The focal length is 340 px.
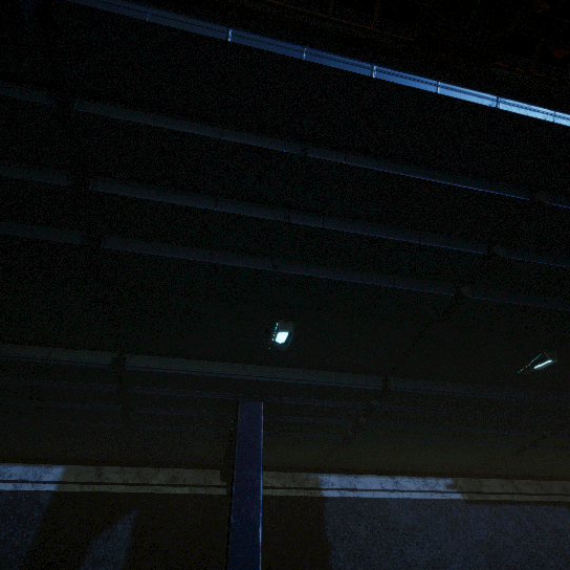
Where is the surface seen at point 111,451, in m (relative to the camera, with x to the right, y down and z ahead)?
(-5.28, 5.07, 10.30)

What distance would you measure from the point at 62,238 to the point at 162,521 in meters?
9.29

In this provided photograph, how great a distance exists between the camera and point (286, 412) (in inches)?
336

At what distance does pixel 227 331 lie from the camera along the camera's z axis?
6582mm

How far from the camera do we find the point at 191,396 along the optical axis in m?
7.82

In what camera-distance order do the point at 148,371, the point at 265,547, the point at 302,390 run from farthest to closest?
the point at 265,547, the point at 302,390, the point at 148,371

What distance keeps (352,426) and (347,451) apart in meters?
2.31

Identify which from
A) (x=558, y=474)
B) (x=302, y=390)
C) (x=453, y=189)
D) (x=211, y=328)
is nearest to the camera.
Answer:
(x=453, y=189)

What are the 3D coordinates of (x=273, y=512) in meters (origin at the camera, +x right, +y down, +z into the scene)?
(-0.34, 7.25, 10.75)

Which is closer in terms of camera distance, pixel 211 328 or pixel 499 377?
pixel 211 328

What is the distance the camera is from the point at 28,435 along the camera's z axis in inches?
369

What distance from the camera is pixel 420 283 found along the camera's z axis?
569cm

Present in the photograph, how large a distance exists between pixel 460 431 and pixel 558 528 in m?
7.15

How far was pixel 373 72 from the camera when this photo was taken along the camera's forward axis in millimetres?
3472

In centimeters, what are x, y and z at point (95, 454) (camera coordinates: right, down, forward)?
(-582, 522, 1042)

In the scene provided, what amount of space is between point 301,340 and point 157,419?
4.56 metres

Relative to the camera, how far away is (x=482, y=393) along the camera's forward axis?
8.37 metres

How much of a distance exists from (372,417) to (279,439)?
2748 mm

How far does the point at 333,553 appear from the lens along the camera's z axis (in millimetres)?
10304

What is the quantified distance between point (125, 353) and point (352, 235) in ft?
17.1

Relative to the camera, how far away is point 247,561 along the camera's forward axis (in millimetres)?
5869

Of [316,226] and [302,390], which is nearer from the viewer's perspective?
[316,226]

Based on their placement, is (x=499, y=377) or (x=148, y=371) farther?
(x=499, y=377)
